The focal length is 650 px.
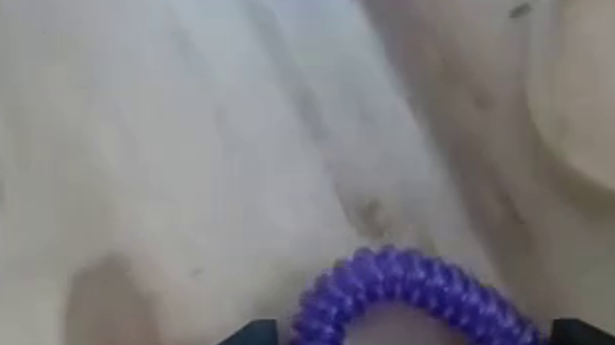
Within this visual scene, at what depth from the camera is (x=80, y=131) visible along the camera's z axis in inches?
4.81

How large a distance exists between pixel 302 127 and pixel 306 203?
0.014 metres

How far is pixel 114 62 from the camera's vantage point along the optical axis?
0.124 metres

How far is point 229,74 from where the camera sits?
121mm

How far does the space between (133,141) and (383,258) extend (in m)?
0.051

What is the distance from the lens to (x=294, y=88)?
0.391 ft

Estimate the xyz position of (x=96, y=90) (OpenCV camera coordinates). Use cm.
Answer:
(-3.8, -1.5, 12.3)

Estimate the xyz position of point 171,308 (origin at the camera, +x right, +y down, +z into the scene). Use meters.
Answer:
(-0.024, 0.024, 0.115)

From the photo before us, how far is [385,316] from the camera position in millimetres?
107

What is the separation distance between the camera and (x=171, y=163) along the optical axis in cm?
11.9

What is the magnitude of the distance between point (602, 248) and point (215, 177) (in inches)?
2.75

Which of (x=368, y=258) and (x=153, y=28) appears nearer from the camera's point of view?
(x=368, y=258)

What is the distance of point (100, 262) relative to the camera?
0.385 ft

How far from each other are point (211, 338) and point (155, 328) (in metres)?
0.010

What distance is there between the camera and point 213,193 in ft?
0.385

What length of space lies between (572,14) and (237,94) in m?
0.063

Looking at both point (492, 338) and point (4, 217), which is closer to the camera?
point (492, 338)

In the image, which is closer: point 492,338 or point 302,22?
point 492,338

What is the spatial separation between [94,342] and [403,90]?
2.80 inches

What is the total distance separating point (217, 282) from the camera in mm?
114

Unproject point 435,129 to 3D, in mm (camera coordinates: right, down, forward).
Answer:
(23, -8, 115)
